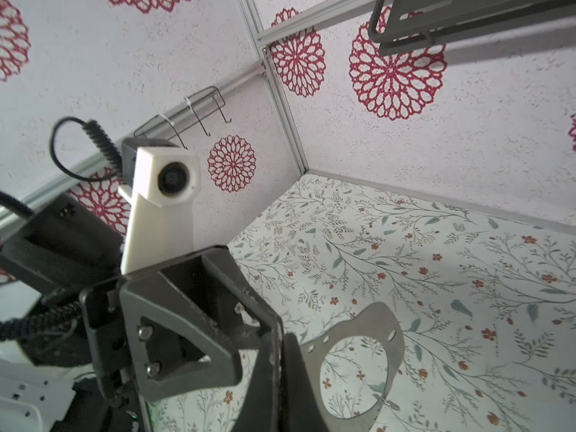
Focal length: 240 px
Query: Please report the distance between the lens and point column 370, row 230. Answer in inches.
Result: Depth: 22.9 inches.
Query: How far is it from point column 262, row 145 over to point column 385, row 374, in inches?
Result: Looks like 26.7 inches.
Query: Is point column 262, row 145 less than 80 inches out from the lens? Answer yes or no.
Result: Yes.
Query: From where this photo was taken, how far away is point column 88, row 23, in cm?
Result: The depth is 47.9 centimeters.
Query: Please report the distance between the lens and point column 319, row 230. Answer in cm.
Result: 64.7 centimeters.
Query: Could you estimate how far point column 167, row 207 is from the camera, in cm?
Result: Point column 167, row 207 sits about 15.5 centimeters away.
